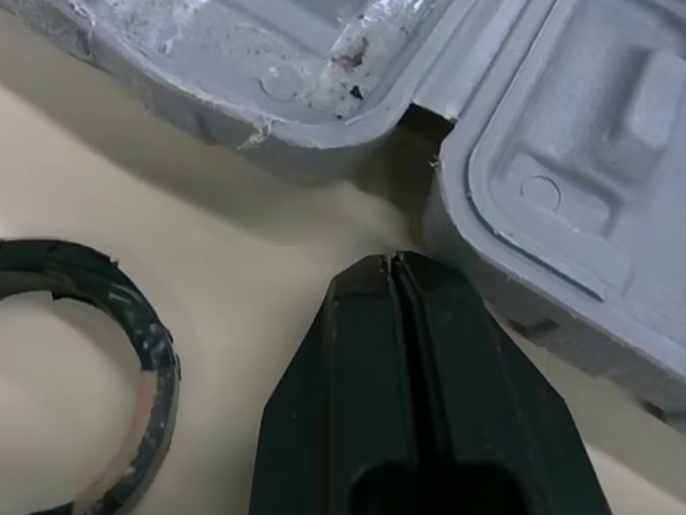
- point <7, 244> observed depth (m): 0.09
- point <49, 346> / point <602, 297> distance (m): 0.08
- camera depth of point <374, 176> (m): 0.11
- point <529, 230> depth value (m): 0.09
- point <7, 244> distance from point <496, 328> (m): 0.07
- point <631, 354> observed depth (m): 0.09
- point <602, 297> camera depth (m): 0.09
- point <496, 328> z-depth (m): 0.08
